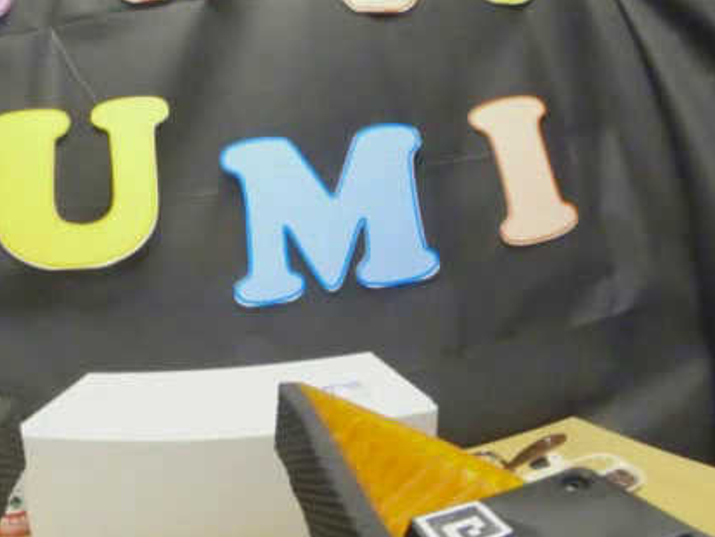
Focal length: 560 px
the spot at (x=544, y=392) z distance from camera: 1.002 meters
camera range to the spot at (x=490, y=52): 1.092 meters
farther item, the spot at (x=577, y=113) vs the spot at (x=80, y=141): the spot at (x=577, y=113)
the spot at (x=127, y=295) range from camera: 0.857 meters
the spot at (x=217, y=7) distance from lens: 0.953 meters
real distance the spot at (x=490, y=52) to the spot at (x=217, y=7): 0.591 meters
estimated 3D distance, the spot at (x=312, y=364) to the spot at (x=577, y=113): 0.807 meters
